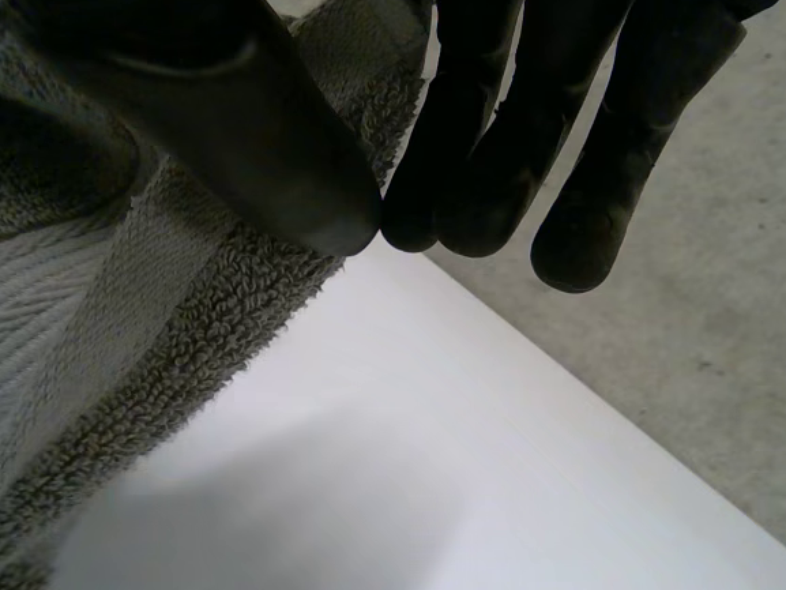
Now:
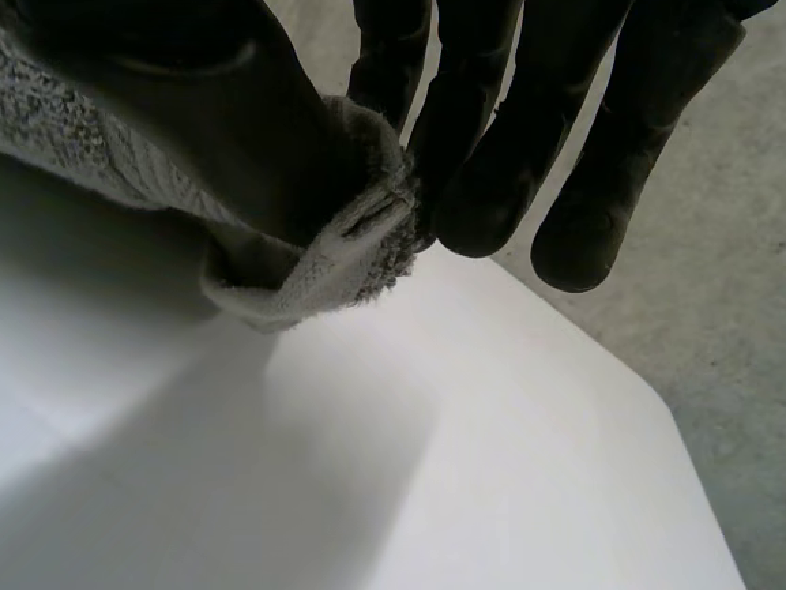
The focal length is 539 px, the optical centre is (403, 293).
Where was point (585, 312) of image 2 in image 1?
[729, 480]
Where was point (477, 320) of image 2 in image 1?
[624, 501]
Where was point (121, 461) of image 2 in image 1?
out of view
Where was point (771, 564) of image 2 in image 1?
out of view
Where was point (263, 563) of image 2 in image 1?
out of view
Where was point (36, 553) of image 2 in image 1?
out of view
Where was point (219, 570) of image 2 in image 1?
out of view
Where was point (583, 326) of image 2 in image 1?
[728, 494]
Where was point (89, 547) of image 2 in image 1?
out of view
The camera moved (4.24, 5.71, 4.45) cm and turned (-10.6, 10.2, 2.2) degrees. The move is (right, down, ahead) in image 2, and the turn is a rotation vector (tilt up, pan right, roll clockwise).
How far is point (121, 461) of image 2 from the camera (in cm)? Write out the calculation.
Match in image 1: out of view, so can't triangulate
Depth by eye ≈ 15.7 cm
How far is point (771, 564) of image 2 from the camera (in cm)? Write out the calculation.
Match in image 1: out of view, so can't triangulate
Depth by eye ≈ 67.2 cm
